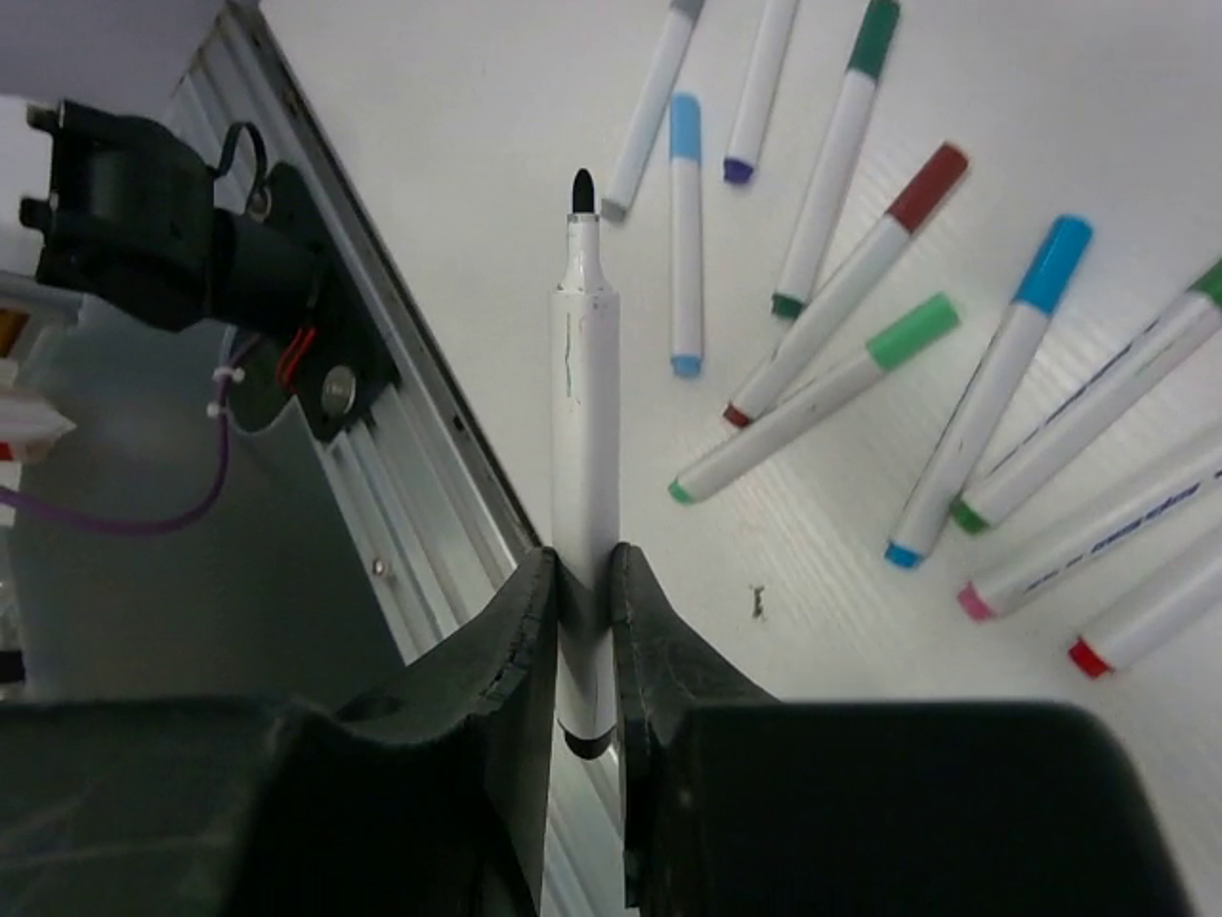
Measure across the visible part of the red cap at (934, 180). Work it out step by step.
Physical size: about 3.0 cm
Edge pixels: (899, 223), (959, 151)
Apparent size = sqrt((959 - 899)^2 + (223 - 151)^2) = 94 px
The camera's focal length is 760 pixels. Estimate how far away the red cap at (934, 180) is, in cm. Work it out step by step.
Depth = focal length * physical size / apparent size = 760 * 3.0 / 94 = 24.3 cm
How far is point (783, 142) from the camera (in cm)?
29.6
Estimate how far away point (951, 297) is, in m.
0.255
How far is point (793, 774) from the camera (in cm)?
3.2
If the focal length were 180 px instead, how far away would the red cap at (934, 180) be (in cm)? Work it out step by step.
Depth = focal length * physical size / apparent size = 180 * 3.0 / 94 = 5.7 cm
